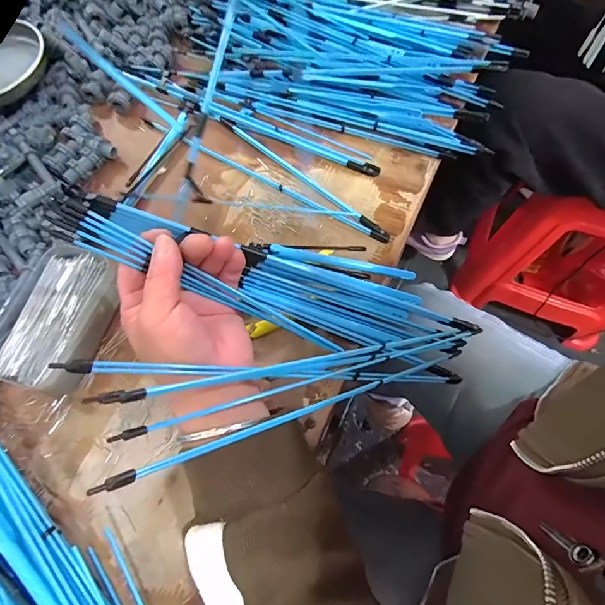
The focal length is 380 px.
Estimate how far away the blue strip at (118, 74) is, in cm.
33.6
